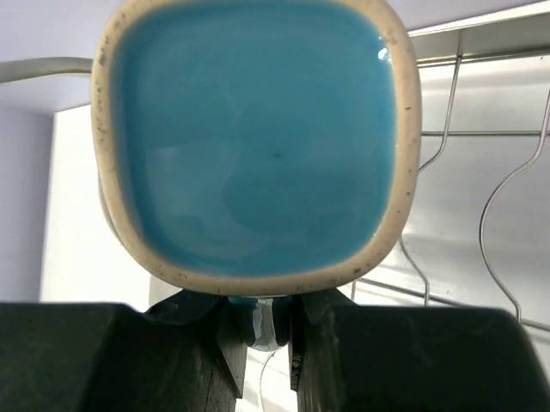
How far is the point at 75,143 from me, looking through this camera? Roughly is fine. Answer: 0.51 m
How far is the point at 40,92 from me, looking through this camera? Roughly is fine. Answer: 0.45 m
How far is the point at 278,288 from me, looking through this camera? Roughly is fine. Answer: 0.08 m
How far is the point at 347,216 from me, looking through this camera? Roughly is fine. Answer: 0.08 m
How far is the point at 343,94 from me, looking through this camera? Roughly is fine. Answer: 0.08 m
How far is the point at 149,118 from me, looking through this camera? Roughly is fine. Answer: 0.08 m
